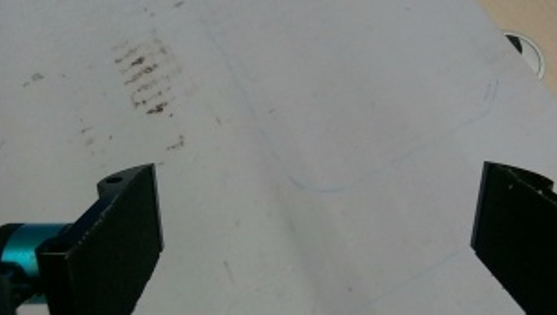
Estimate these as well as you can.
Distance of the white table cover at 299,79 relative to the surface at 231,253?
about 13.6 centimeters
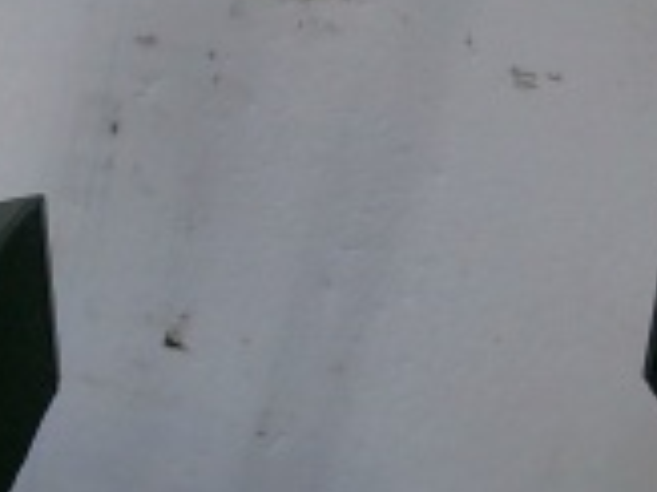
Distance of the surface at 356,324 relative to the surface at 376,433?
about 3.6 centimeters
